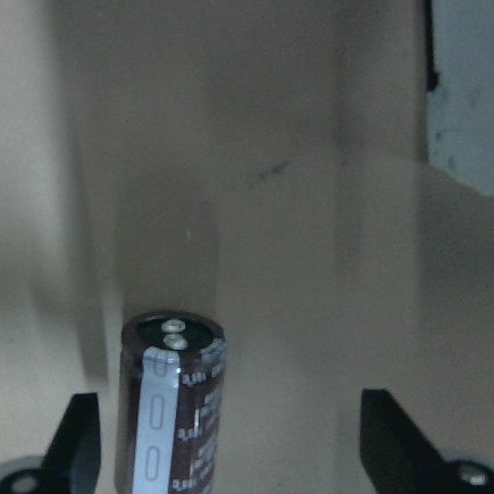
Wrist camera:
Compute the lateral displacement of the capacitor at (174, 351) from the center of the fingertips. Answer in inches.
It's 0.6 in left.
